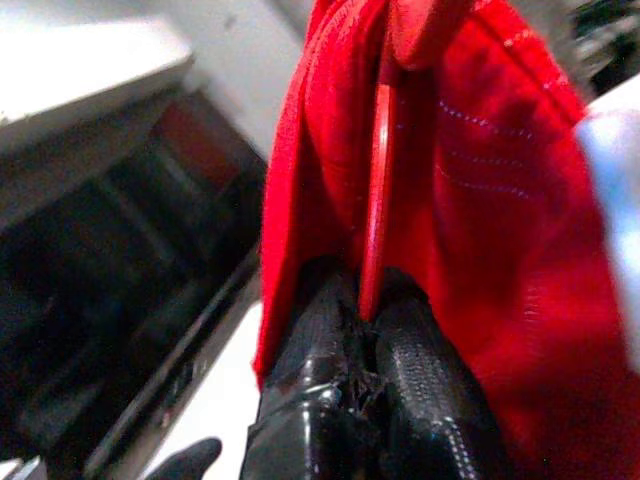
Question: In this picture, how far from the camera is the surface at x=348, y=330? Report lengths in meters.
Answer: ~0.064 m

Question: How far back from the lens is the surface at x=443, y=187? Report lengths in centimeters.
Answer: ~10.6 cm

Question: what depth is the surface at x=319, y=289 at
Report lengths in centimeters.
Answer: ~7.2 cm

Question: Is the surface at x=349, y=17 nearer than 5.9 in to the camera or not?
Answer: yes

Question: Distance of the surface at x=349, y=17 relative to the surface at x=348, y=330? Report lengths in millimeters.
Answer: ~66 mm

